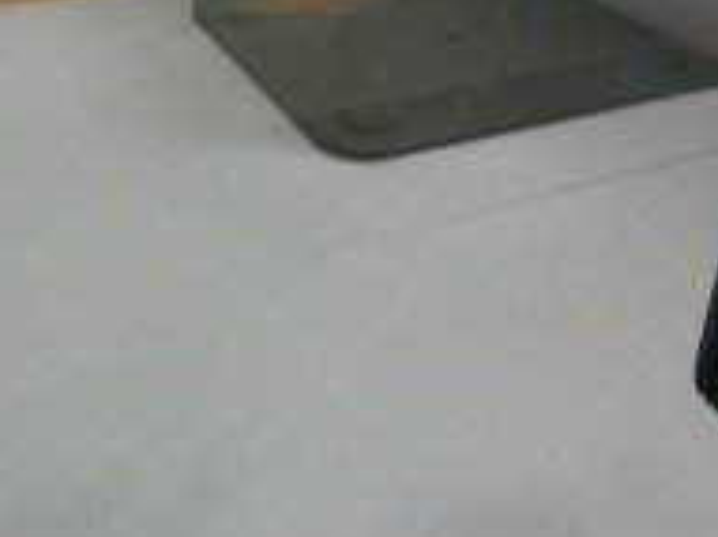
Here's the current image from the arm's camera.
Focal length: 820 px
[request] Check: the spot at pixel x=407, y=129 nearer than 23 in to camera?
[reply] Yes.
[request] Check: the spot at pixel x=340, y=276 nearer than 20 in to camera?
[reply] Yes.
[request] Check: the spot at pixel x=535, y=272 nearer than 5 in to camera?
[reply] No.
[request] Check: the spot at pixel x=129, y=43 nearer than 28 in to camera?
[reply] Yes.
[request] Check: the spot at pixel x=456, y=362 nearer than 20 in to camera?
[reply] Yes.
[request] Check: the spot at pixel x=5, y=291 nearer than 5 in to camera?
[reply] No.
